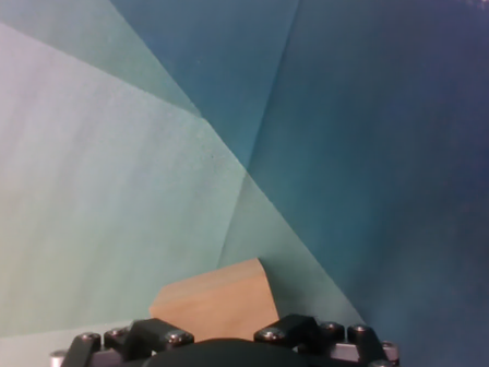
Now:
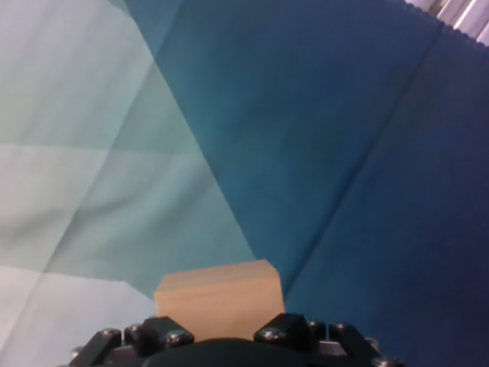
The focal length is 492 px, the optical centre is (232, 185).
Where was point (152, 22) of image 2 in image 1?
[234, 118]
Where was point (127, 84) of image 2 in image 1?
[213, 211]
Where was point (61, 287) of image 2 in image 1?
out of view
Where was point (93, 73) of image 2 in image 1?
[162, 205]
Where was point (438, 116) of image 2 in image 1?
out of view
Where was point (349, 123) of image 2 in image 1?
out of view
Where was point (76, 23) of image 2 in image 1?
[127, 139]
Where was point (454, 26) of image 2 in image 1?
out of view
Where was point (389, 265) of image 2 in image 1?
out of view
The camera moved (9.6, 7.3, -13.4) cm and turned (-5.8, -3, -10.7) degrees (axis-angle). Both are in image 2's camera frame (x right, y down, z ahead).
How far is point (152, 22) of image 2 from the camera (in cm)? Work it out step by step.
Same point in image 1: (234, 118)
Lens distortion: small
Corrected for the turn = (234, 118) rotated by (5.8, 3, 10.7) degrees = (277, 70)
Parallax in x = 277 - 152 = 125 px
Pixels from centre = 277 - 232 = 45 px
Depth = (focal length * move right - pixels from centre * move ahead) / parallax = (492 * 9.6 - 45 * (-13.4)) / 125 = (4723.2 - (-603)) / 125 = 5326.2 / 125 = 42.6 cm
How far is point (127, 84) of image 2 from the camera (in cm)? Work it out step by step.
Same point in image 1: (213, 211)
Lens distortion: small
Corrected for the turn = (213, 211) rotated by (5.8, 3, 10.7) degrees = (239, 160)
Parallax in x = 239 - 127 = 112 px
Pixels from centre = 239 - 232 = 7 px
Depth = (focal length * move right - pixels from centre * move ahead) / parallax = (492 * 9.6 - 7 * (-13.4)) / 112 = (4723.2 - (-93.8)) / 112 = 4817 / 112 = 43.0 cm
